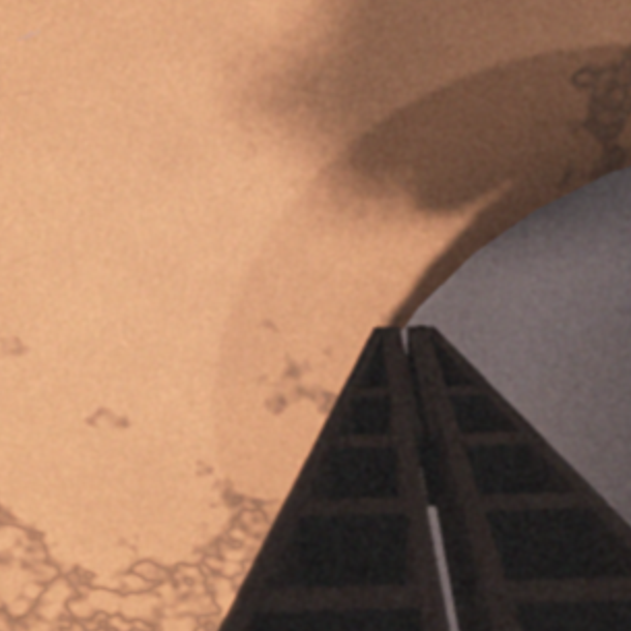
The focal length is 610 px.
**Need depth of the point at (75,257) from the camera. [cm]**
About 15.8 centimeters.

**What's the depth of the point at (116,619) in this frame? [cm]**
About 21.0 centimeters.

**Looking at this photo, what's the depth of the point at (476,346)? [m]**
About 0.150 meters.

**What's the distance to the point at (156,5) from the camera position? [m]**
About 0.130 meters.

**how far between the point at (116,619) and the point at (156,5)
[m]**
About 0.180 meters.

